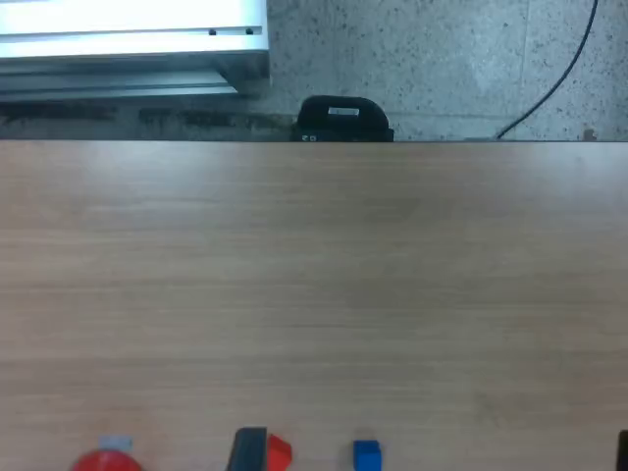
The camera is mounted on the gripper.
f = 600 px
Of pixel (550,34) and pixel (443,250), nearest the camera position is pixel (443,250).
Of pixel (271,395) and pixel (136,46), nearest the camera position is pixel (136,46).
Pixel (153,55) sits 50.9 cm from the camera.
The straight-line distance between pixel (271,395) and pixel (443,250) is 22.7 cm.
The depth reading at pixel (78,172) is 55.7 cm.
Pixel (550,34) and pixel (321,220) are 96.2 cm apart.
